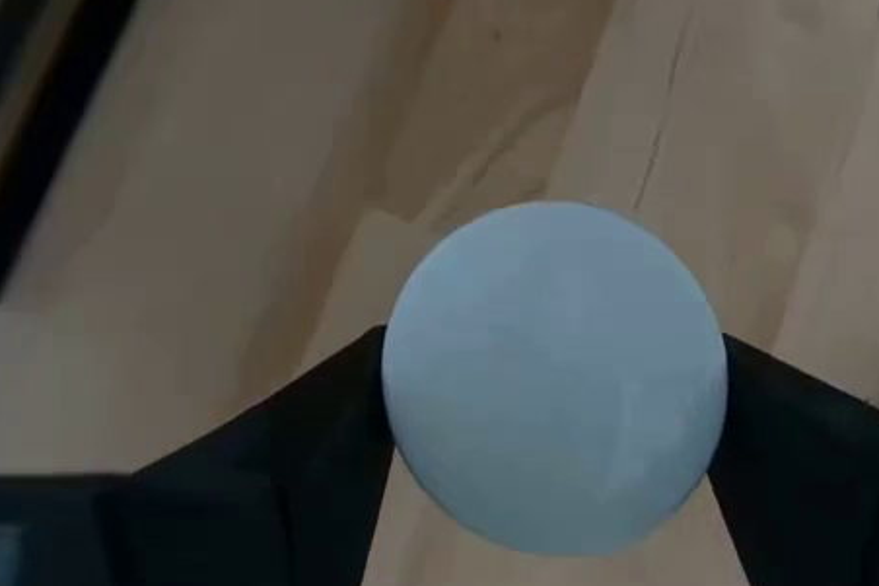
Can you estimate how wide the white round cap actually is?
approx. 0.048 m

Camera distance of the white round cap?
approx. 0.086 m

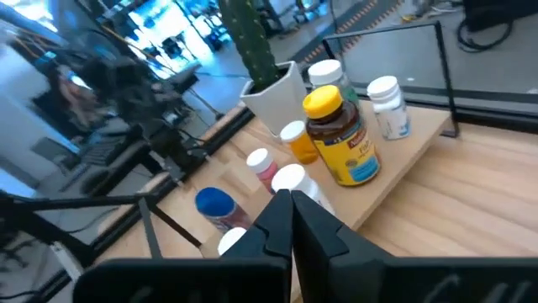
Can you estimate how wide the bottle located at (337, 131) actually is?
approx. 0.069 m

Camera distance of the yellow cap?
approx. 0.329 m

